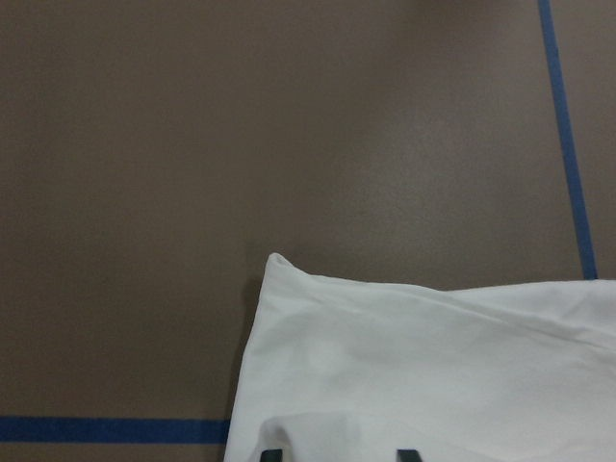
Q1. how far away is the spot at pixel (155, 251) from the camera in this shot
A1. The spot at pixel (155, 251) sits 214 millimeters from the camera.

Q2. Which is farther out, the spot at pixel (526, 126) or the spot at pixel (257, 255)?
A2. Between the spot at pixel (526, 126) and the spot at pixel (257, 255), the one lying at greater depth is the spot at pixel (526, 126).

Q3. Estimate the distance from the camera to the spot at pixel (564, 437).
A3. The spot at pixel (564, 437) sits 219 millimeters from the camera.

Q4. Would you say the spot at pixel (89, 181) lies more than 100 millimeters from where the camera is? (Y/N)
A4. Y

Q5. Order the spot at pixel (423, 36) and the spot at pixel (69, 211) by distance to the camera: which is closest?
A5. Of the spot at pixel (423, 36) and the spot at pixel (69, 211), the camera is closer to the spot at pixel (69, 211).

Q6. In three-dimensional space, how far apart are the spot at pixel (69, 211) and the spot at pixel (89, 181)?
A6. distance from the spot at pixel (69, 211) to the spot at pixel (89, 181) is roughly 17 millimeters

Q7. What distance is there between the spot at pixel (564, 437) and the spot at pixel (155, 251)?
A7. Measured in 3D, the distance from the spot at pixel (564, 437) to the spot at pixel (155, 251) is 219 millimeters.

